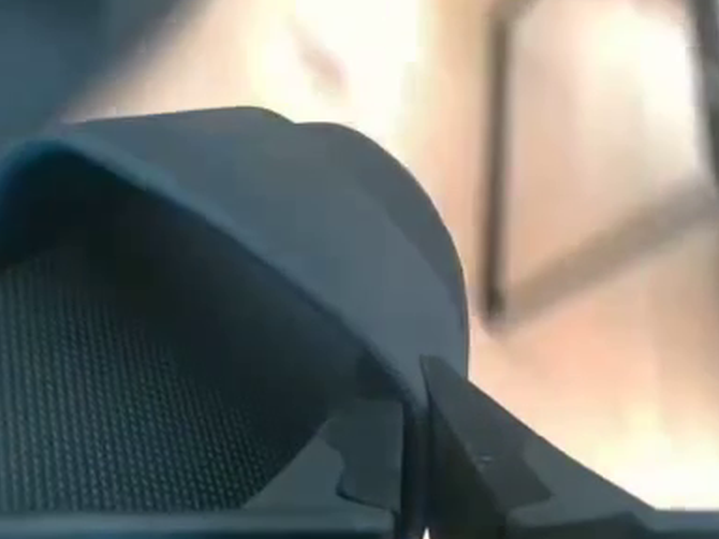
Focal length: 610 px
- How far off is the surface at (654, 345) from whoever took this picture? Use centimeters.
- Approximately 31.8 centimeters
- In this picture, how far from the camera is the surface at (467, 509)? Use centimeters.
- Approximately 7.3 centimeters
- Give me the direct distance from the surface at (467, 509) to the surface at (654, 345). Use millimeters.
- Approximately 284 millimeters
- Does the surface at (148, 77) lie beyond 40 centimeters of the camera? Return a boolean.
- False
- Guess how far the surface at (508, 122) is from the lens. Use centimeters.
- Approximately 34.4 centimeters
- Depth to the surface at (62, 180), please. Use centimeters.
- Approximately 12.2 centimeters
